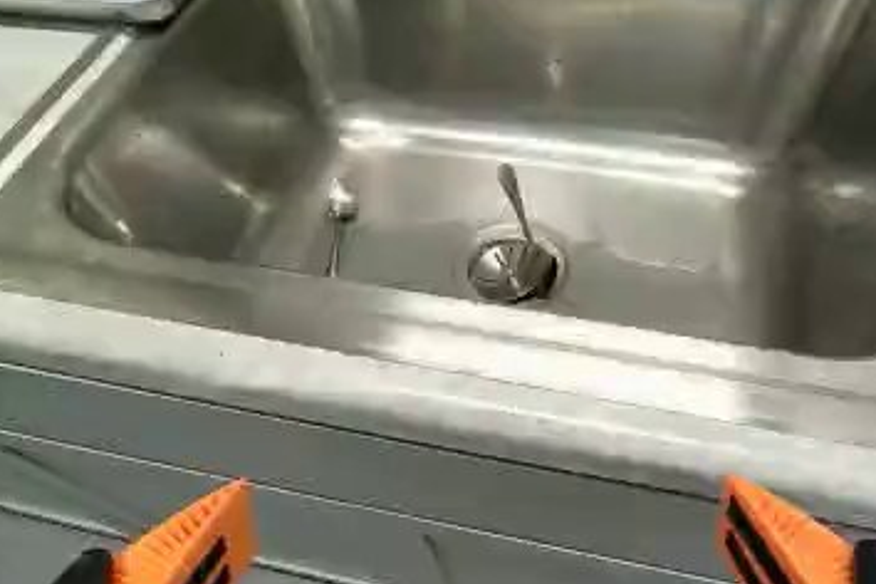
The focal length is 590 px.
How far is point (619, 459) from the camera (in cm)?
27.3
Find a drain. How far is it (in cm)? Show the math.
Position in the image: (511, 268)
Opposite edges: (468, 269), (562, 269)
Span in the image = 562 - 468 = 94 px
True span ≈ 9.5 cm
Distance from the camera = focal length · true span / span in the image = 590 · 9.5 / 94 = 59.6 cm
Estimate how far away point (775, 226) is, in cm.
56.0
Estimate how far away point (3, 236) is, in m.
0.343
